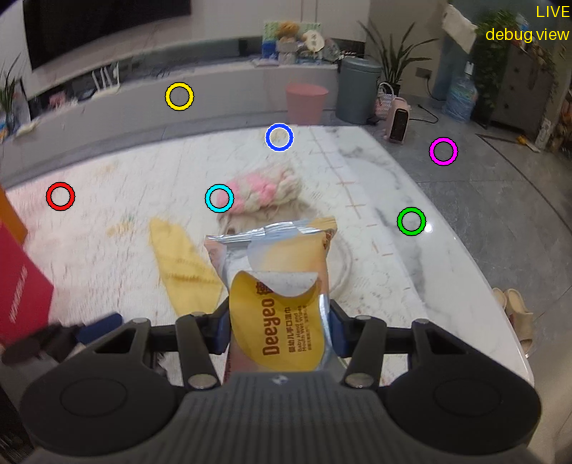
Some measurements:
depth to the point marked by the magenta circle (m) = 1.285
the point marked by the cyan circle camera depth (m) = 0.283
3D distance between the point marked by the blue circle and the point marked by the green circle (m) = 0.270
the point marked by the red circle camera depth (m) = 0.347
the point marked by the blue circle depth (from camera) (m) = 0.452
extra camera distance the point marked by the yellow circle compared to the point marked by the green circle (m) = 0.973
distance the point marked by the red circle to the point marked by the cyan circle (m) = 0.334
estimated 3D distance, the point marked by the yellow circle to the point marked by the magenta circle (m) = 1.544
